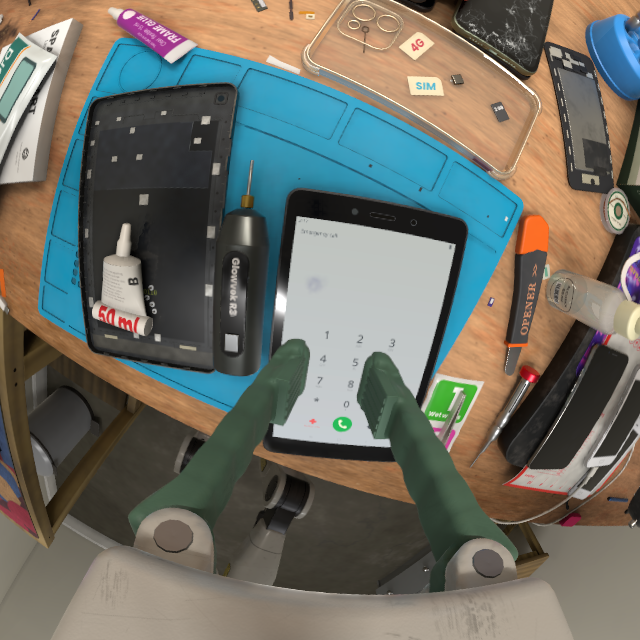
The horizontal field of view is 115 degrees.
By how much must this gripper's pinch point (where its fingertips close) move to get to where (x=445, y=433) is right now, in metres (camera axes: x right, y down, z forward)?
(0.105, 0.073, 0.085)

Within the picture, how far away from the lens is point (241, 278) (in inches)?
7.08

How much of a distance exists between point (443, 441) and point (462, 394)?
52 millimetres

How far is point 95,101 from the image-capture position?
0.159 metres

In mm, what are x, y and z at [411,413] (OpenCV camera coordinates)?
(38, 39, 126)

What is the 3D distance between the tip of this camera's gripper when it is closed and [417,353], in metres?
0.082

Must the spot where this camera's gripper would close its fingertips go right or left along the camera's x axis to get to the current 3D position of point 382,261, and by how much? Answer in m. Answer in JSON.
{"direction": "right", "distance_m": 0.033}

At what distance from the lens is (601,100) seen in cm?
15.6

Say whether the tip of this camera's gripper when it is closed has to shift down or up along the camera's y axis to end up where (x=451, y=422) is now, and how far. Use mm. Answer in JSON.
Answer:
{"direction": "down", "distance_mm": 60}

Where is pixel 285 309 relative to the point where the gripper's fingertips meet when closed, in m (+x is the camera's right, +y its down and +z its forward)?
(-0.031, -0.036, 0.040)

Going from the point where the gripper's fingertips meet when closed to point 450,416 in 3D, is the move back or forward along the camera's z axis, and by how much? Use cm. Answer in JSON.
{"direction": "forward", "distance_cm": 7.6}

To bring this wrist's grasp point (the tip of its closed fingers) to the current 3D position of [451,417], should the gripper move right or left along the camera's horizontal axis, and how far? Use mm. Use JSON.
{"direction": "right", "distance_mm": 104}

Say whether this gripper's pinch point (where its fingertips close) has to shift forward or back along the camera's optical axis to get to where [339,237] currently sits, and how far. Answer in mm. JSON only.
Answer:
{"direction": "forward", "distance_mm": 24}

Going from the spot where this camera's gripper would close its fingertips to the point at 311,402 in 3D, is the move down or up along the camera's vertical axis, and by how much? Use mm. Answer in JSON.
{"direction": "down", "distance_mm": 34}

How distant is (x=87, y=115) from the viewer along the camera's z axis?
0.161 metres

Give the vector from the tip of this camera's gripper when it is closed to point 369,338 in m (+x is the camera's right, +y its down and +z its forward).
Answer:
(0.027, -0.016, 0.047)

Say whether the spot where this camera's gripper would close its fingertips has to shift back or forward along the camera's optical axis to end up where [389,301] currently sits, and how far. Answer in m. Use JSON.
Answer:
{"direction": "forward", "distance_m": 0.038}

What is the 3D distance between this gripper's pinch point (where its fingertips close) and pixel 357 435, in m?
0.103
